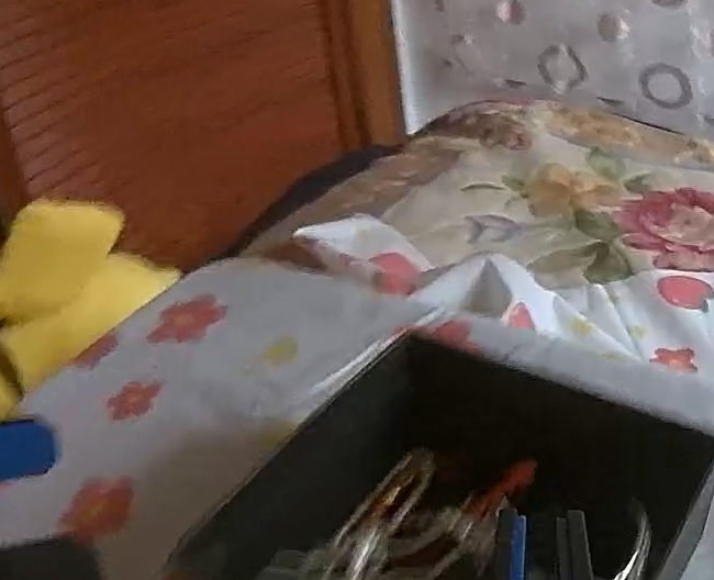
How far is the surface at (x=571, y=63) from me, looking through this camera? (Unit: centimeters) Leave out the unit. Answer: 192.6
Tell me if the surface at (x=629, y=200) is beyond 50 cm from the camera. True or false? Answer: true
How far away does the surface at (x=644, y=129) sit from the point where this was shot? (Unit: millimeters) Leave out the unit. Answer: 1234
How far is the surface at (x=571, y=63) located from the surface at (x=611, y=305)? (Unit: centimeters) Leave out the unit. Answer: 138.9
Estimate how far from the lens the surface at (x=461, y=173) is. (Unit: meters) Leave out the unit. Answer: 1.110
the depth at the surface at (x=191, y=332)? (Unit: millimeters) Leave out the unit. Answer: 413
